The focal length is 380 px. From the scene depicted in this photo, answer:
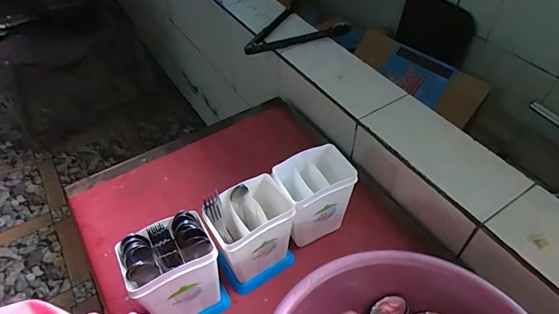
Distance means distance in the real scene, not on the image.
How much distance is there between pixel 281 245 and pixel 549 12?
1397 millimetres

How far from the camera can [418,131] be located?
77.8 centimetres

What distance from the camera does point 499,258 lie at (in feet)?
1.95

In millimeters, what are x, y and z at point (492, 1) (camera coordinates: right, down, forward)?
(861, -630, 1522)

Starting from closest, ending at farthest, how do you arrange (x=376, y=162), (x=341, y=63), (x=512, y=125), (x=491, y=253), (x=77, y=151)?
1. (x=491, y=253)
2. (x=376, y=162)
3. (x=341, y=63)
4. (x=512, y=125)
5. (x=77, y=151)

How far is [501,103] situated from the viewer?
57.99 inches

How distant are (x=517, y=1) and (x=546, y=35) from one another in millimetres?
172

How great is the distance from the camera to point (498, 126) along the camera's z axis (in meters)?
1.53

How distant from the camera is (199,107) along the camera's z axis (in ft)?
6.13

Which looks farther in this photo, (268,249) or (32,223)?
(32,223)

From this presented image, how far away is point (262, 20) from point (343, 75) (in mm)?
470

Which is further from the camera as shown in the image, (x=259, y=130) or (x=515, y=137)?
(x=515, y=137)

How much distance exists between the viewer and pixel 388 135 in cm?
78.7

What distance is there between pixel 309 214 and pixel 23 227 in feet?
4.60

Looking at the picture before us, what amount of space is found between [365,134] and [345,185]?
0.26 meters

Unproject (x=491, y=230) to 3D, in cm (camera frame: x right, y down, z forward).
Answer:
(34.0, 11.8, 60.5)

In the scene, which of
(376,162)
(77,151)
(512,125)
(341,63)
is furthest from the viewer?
(77,151)

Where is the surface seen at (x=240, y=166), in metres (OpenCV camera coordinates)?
(-0.090, 0.021, 0.865)

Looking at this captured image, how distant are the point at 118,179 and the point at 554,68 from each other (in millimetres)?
1531

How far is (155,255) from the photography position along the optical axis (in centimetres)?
50.6

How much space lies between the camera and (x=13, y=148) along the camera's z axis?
1.75 meters

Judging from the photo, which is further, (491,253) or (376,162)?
(376,162)

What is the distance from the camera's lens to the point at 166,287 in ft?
1.67
